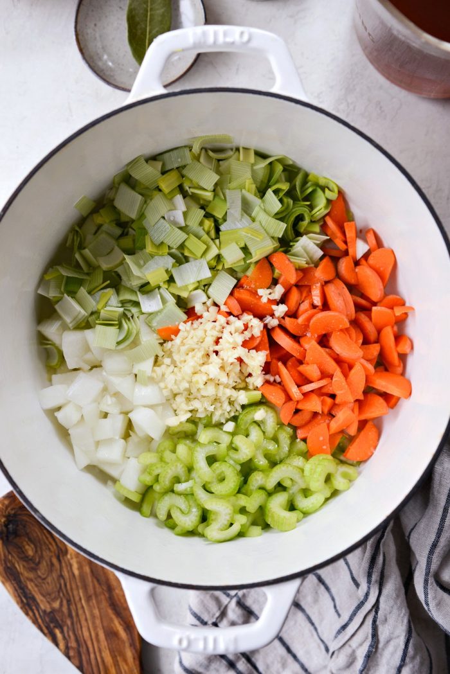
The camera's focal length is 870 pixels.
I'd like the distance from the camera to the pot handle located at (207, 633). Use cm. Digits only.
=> 52.5
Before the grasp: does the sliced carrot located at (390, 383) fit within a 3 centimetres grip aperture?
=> Yes
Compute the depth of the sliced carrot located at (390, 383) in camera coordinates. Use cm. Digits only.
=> 58.0
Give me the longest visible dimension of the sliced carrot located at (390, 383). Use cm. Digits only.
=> 3.0
